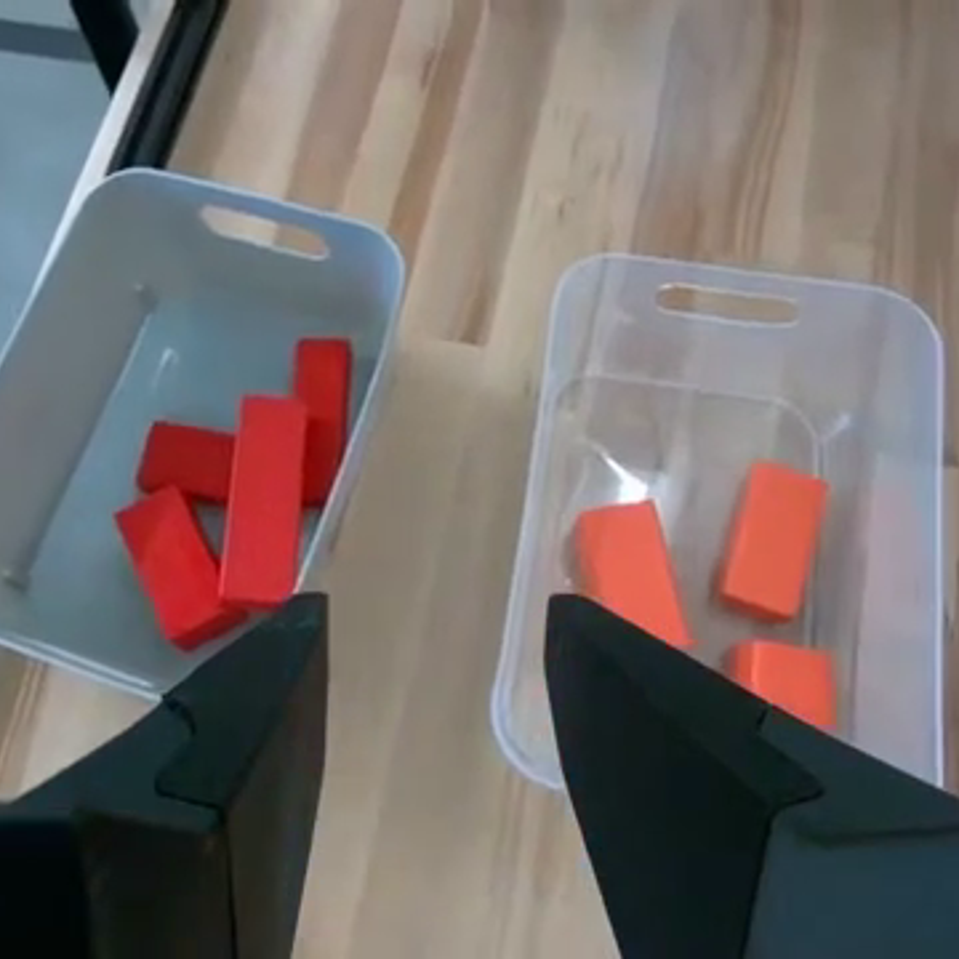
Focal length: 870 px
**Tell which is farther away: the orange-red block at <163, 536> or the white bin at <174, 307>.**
Probably the white bin.

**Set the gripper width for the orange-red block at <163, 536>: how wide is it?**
Approximately 3.0 centimeters.

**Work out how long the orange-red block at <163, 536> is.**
I'd put the orange-red block at <163, 536> at 6.5 centimeters.

